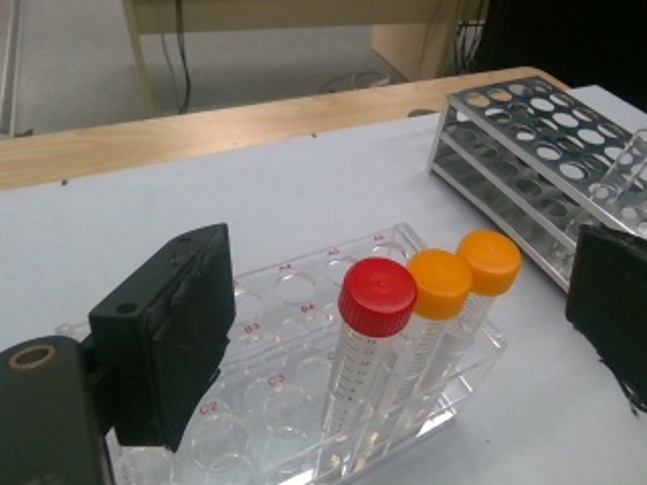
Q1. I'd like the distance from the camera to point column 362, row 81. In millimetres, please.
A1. 2006 mm

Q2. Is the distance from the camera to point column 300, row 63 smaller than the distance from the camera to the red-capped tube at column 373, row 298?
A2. No

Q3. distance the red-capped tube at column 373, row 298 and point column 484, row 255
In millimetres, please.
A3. 45 mm

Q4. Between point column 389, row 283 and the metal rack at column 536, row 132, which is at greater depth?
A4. The metal rack at column 536, row 132

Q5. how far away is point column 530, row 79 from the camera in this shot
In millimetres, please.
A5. 351 mm

